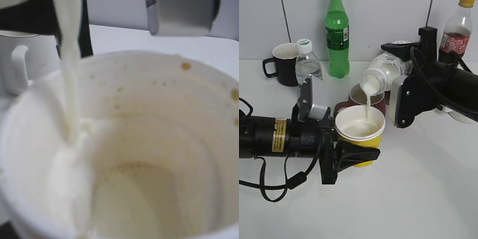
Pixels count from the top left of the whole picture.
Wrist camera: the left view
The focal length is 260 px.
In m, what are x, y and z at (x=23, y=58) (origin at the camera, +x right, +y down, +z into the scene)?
(-0.119, -0.075, 0.322)

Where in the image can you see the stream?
[70,73]

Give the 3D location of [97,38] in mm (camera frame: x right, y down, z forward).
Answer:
(-49, -179, 566)

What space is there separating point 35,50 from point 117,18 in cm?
35.4

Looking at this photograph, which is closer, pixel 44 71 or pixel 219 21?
pixel 44 71

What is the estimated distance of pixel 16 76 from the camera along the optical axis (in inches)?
12.80

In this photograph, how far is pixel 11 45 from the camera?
33.5cm

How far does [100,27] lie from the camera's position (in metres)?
0.62

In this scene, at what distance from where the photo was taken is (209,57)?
51.5 centimetres

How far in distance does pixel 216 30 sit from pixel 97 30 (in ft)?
0.95

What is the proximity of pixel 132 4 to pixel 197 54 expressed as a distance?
0.696 feet

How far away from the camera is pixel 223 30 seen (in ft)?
2.02

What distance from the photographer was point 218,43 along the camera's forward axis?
1.892ft

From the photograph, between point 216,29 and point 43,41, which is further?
point 216,29

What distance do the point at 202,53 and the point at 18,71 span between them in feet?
1.21

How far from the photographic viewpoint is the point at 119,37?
0.58 metres

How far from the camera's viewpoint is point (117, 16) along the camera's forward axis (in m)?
0.64
